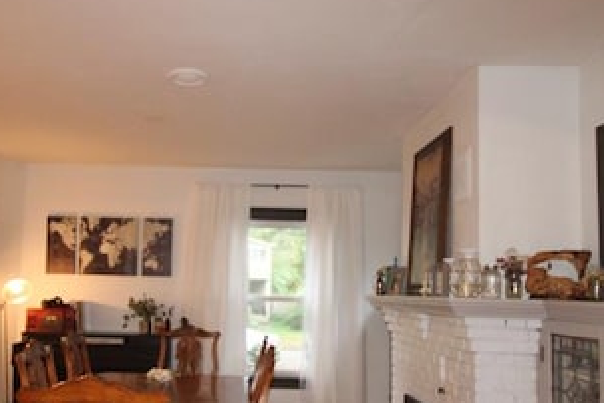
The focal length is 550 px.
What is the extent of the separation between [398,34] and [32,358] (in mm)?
2291

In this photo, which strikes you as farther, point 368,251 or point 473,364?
point 368,251

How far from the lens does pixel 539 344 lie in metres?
2.84

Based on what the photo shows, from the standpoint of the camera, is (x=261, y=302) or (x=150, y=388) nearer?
(x=150, y=388)

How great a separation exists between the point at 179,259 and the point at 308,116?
227cm

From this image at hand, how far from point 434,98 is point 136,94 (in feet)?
6.29

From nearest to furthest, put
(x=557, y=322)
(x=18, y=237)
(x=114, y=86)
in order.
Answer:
1. (x=557, y=322)
2. (x=114, y=86)
3. (x=18, y=237)

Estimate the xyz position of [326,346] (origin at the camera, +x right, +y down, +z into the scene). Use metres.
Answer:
(0.23, 1.45, 5.35)

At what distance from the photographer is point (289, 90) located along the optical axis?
356 centimetres

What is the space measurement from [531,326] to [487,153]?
947 millimetres

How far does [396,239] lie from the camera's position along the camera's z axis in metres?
5.90

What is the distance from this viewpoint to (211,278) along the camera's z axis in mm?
5380

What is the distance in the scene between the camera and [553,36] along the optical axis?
9.60 ft

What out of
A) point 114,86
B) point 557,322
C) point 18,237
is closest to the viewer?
point 557,322

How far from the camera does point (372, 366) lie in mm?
5540

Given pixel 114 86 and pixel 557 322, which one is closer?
pixel 557 322

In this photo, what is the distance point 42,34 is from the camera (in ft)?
8.96

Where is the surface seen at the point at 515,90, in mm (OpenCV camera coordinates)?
(1140, -579, 3250)

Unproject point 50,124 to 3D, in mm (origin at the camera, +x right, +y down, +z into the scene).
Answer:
(-1951, -585, 4170)

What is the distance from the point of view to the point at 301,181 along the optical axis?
19.0ft

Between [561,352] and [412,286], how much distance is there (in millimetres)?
1343

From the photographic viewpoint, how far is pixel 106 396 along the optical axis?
5.08 feet

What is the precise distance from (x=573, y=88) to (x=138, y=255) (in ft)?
13.1
